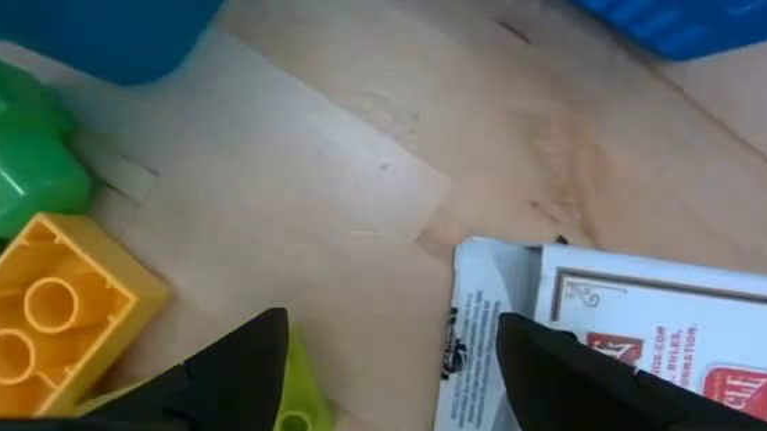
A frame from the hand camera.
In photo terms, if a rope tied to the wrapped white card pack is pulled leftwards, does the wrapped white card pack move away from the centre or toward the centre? Toward the centre.
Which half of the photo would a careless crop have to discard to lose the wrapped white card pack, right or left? Right.
